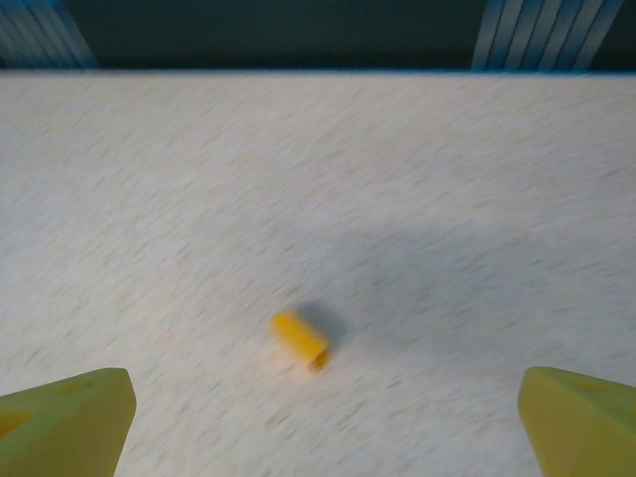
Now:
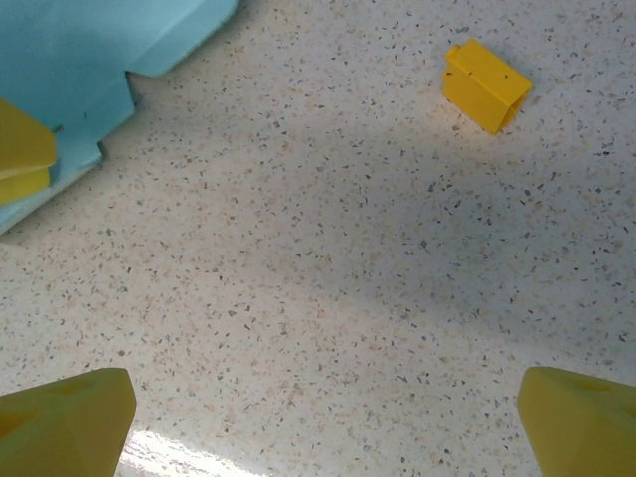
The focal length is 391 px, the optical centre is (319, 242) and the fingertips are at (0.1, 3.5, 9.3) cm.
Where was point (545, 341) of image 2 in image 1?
out of view
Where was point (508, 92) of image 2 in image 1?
[314, 348]
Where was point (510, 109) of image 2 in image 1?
[319, 358]
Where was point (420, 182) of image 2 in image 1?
[262, 417]
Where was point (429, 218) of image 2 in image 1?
[269, 450]
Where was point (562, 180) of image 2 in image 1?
[367, 409]
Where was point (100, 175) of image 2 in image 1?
out of view
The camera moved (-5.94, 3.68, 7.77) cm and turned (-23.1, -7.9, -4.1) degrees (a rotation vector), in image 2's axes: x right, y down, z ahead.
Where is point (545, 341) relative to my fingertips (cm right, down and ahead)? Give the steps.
Match in image 1: out of view, so can't triangulate
Depth by eye: about 18.5 cm
Right of the camera = (x - centre x) * depth / focal length = (545 - 319) * 18.5 / 391 = 10.7 cm
Down from the camera = (y - centre y) * depth / focal length = (341 - 242) * 18.5 / 391 = 4.7 cm
Offset = (right, down, depth) - fingertips = (10.7, 4.7, 18.5) - (0.1, 3.5, 9.3) = (10.6, 1.2, 9.2) cm
Between the fingers? no
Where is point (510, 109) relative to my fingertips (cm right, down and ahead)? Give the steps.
Match in image 1: (319, 358)
Lens distortion: small
With the camera's turn undone = (319, 358) rotated by (23.1, 7.9, 4.1) degrees = (370, 199)
Shift in x = 370 - 510 = -140 px
Pixels from centre = 370 - 319 = 51 px
Depth = (focal length * move right - pixels from centre * move ahead) / shift = (391 * (-5.94) - 51 * 7.77) / (-140) = (-2322.54 - 396.27) / (-140) = -2718.81 / (-140) = 19.4 cm
Right of the camera: about 9.6 cm
Down from the camera: about -6.7 cm
Offset = (right, down, depth) - fingertips = (9.6, -6.7, 19.4) - (0.1, 3.5, 9.3) = (9.5, -10.2, 10.1) cm
Between the fingers? no
